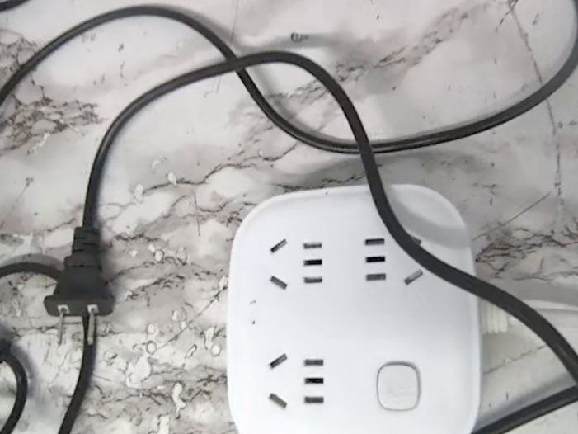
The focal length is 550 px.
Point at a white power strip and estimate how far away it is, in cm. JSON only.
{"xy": [350, 325], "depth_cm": 21.3}
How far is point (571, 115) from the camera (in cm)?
23.8
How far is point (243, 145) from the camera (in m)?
0.274
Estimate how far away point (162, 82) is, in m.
0.293
